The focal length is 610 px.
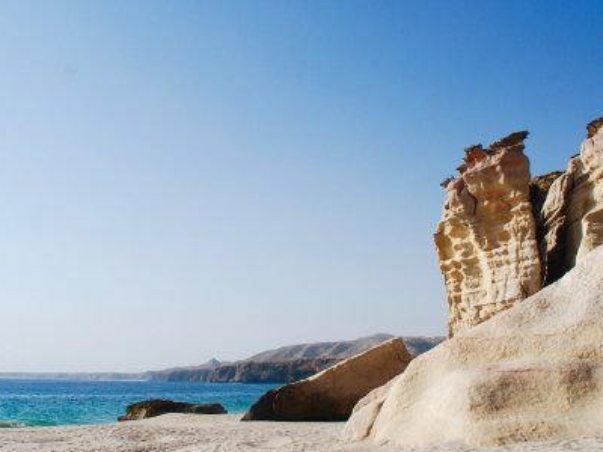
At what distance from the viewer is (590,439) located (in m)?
8.68

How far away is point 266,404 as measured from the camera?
22.0 metres

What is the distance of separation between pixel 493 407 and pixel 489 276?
42.5 feet

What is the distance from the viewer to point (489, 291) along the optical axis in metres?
22.0

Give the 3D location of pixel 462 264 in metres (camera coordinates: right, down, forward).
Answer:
(6.11, 1.45, 23.70)

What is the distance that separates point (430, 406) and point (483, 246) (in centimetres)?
1249

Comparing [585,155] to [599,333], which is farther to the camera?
[585,155]

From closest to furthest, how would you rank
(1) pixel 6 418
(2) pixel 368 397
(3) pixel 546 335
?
(3) pixel 546 335, (2) pixel 368 397, (1) pixel 6 418

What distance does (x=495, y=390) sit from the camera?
10009 millimetres

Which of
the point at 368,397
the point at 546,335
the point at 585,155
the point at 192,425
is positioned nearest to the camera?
the point at 546,335

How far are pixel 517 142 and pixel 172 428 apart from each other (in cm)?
1607

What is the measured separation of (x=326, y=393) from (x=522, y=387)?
38.8 ft

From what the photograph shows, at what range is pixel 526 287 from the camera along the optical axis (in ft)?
66.8

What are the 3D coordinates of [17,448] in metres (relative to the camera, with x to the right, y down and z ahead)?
(-8.18, 6.39, 17.57)

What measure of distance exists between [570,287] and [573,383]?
271cm

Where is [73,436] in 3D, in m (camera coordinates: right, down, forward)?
(-7.88, 7.23, 21.10)

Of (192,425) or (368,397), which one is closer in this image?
(368,397)

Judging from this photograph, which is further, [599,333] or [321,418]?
[321,418]

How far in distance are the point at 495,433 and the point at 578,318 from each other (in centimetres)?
284

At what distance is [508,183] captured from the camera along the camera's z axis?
852 inches

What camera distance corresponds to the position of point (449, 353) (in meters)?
11.8

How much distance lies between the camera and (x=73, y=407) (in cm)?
5645

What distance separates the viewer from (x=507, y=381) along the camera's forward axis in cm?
1003
